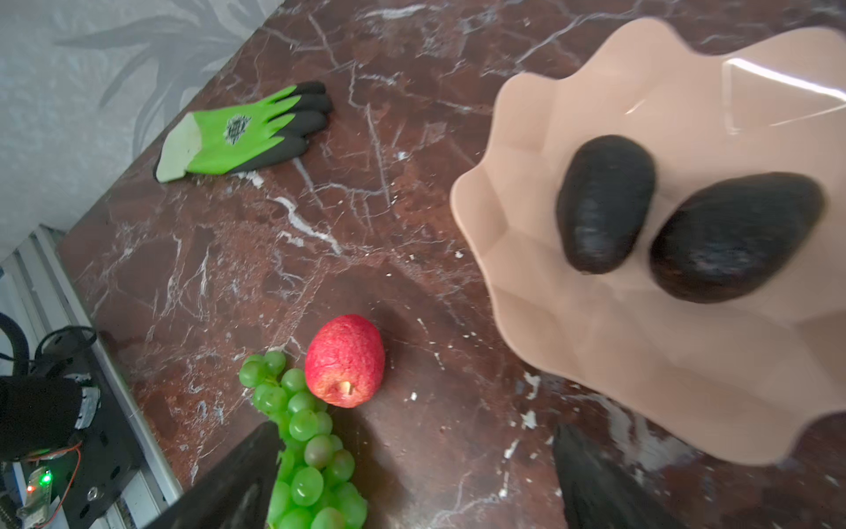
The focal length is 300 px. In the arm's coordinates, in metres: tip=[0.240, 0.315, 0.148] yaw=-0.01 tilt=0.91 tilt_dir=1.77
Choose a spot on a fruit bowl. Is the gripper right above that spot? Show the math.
Fruit bowl: at (732, 371)
Spot straight below the gripper: (460, 418)
Offset right in the picture: about 0.151 m
Offset up in the picture: about 0.023 m
Picture right, in the arm's axes = (cos(yaw), sin(yaw)) = (cos(-0.01), sin(-0.01)) = (1.000, -0.010)
Picture up, in the arm's axes = (-sin(yaw), cos(yaw)) = (0.010, 1.000)
Move = offset right * picture right + offset up * picture up = 0.151 * (1.000, -0.010) + 0.023 * (0.010, 1.000) = (0.151, 0.021) m
Goal = tip + move = (0.240, 0.315) + (0.151, 0.021) = (0.391, 0.336) m
Distance to move = sqrt(0.151^2 + 0.021^2) = 0.152 m
Lined up (within 0.02 m)? 0.152 >= 0.02, so no
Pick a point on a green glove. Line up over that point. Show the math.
Green glove: at (239, 138)
Spot straight below the gripper: (460, 418)
Offset right in the picture: about -0.244 m
Offset up in the picture: about 0.291 m
Picture right, in the arm's axes = (cos(yaw), sin(yaw)) = (cos(-0.01), sin(-0.01)) = (1.000, -0.010)
Picture up, in the arm's axes = (-sin(yaw), cos(yaw)) = (0.010, 1.000)
Move = offset right * picture right + offset up * picture up = -0.244 * (1.000, -0.010) + 0.291 * (0.010, 1.000) = (-0.241, 0.293) m
Goal = tip + move = (0.240, 0.315) + (-0.241, 0.293) = (-0.001, 0.608) m
Distance to move = sqrt((-0.241)^2 + 0.293^2) = 0.379 m
Lined up to begin with (within 0.02 m)? 0.379 >= 0.02, so no
